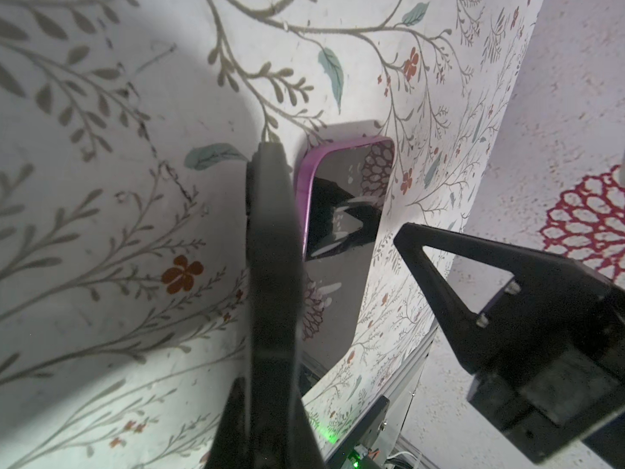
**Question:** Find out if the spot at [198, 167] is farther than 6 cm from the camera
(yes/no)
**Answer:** yes

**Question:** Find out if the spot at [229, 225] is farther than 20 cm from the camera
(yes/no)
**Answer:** no

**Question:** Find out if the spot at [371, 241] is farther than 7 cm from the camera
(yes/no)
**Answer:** yes

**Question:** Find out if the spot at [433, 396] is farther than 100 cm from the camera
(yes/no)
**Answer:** no

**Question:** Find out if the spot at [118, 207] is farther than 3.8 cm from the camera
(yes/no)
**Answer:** yes

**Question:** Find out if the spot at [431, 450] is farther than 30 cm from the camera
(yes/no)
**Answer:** yes

